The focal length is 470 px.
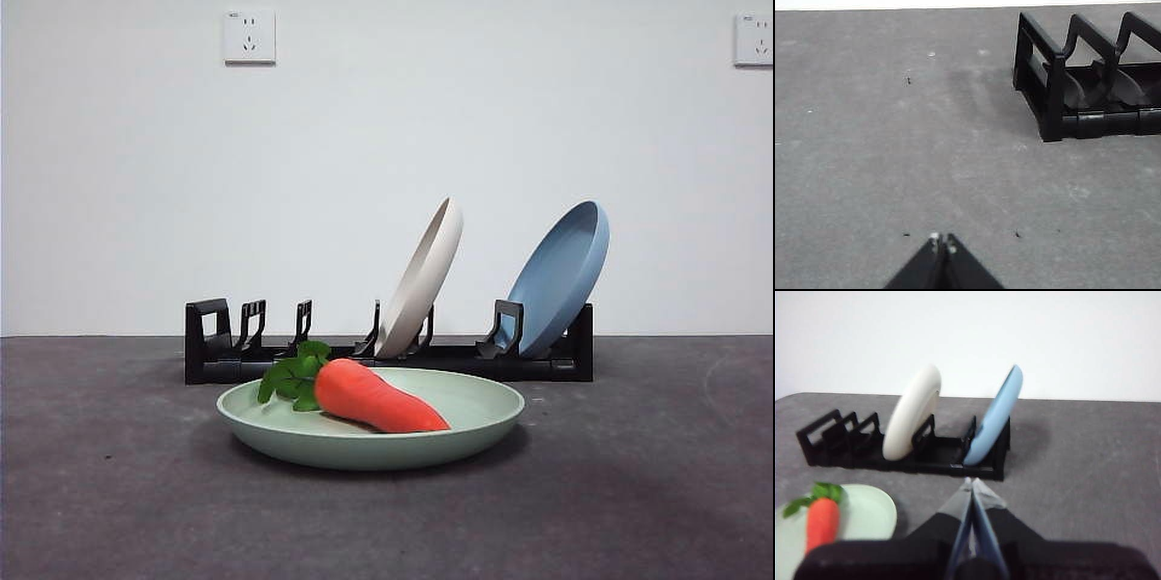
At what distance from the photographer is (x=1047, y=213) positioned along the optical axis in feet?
1.098

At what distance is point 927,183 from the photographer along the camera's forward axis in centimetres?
36.0

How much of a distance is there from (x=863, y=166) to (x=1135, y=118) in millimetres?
241

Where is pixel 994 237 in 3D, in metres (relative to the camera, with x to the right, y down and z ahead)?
(0.017, 0.062, 0.312)

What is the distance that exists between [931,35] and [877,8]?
155 mm

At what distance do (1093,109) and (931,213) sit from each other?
18.4 centimetres

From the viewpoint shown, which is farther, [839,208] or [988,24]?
[988,24]

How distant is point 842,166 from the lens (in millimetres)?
376

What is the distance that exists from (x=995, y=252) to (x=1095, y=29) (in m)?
0.241

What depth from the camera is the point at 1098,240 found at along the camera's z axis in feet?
1.023

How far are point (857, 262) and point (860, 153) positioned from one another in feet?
0.412

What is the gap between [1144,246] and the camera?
0.308m

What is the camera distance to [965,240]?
309mm

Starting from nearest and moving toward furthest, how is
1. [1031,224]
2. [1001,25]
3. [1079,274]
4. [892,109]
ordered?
[1079,274]
[1031,224]
[892,109]
[1001,25]

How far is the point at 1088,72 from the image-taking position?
519 mm

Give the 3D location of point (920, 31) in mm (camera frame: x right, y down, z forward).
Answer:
(-67, -157, 659)

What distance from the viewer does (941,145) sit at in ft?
1.341

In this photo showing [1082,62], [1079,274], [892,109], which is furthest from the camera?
[1082,62]

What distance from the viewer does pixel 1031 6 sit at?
2.559 feet

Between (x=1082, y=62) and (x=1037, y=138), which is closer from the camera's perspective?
(x=1037, y=138)

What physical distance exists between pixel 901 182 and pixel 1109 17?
519mm

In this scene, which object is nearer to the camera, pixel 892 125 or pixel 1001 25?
pixel 892 125

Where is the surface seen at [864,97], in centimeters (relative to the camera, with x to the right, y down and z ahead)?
(-10.7, -4.9, 48.4)
